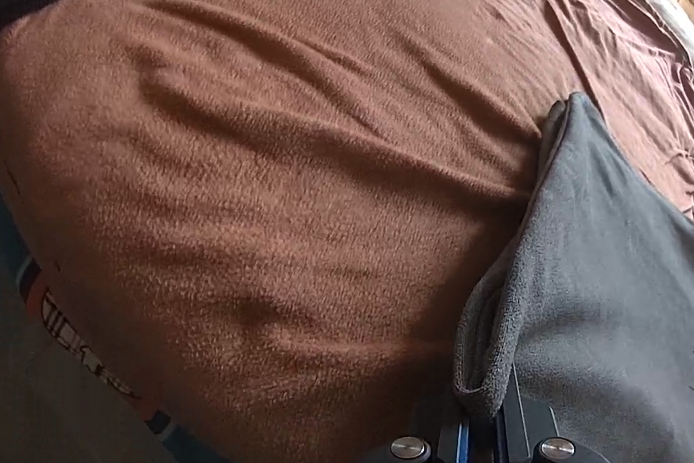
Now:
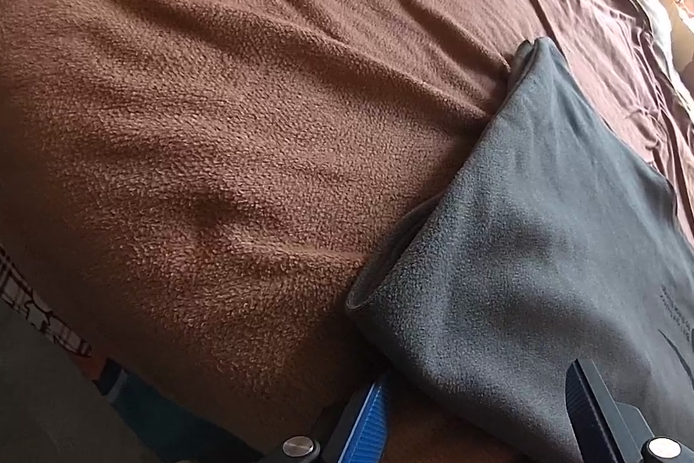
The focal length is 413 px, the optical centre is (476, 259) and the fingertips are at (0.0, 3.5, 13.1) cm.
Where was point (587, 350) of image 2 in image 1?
[616, 418]
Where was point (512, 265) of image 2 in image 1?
[550, 342]
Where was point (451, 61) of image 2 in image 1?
[481, 134]
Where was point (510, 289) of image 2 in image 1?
[547, 366]
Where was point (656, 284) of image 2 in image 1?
[689, 340]
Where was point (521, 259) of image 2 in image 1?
[557, 336]
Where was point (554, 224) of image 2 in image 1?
[592, 294]
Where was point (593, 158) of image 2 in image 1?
[627, 218]
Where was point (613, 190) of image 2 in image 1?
[646, 248]
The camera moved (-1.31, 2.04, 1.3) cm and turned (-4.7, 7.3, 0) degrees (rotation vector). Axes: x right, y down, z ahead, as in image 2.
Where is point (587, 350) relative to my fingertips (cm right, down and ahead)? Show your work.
Match in image 1: (616, 418)
Lens distortion: too large to triangulate
Depth ≈ 18.3 cm
Right of the camera ≈ 5.2 cm
Down from the camera ≈ 4.2 cm
From the fingertips = (right, down, depth) - fingertips = (5.2, 4.2, 18.3) - (0.0, 3.5, 13.1) = (5.2, 0.7, 5.2) cm
Between the fingers? no
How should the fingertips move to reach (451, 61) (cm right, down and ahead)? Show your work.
Match in image 1: (481, 134)
Lens distortion: too large to triangulate
Depth ≈ 22.3 cm
Right of the camera ≈ -1.5 cm
Down from the camera ≈ -11.7 cm
From the fingertips = (right, down, depth) - fingertips = (-1.5, -11.7, 22.3) - (0.0, 3.5, 13.1) = (-1.5, -15.2, 9.2) cm
Between the fingers? no
